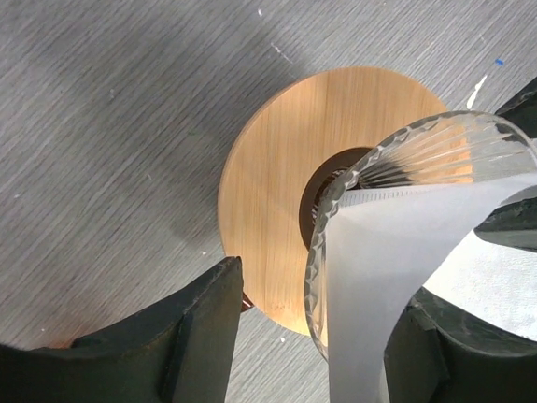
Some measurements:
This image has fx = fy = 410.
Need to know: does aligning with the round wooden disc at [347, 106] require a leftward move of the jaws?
no
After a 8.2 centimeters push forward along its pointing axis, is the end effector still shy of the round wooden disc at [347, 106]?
no
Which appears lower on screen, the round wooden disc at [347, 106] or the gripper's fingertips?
the gripper's fingertips
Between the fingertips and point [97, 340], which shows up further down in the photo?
point [97, 340]
